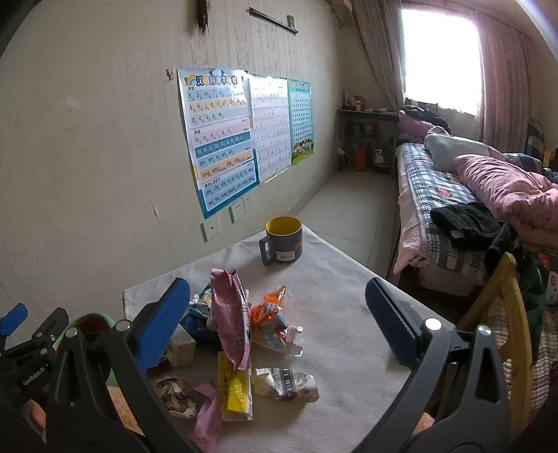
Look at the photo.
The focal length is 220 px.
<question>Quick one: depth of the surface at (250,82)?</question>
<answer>85.6 centimetres.</answer>
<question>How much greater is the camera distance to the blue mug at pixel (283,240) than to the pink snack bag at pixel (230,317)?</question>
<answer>21.0 centimetres.</answer>
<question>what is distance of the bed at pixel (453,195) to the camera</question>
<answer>66.4 centimetres.</answer>
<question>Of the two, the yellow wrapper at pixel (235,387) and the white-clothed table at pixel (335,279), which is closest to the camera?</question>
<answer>The yellow wrapper.</answer>
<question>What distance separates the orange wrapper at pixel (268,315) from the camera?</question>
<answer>26.9 centimetres.</answer>
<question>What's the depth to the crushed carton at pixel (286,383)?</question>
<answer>23.2 centimetres.</answer>
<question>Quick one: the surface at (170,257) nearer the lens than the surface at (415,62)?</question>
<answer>Yep.</answer>
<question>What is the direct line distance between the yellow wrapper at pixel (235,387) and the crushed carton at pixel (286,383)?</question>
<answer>7.2 centimetres.</answer>
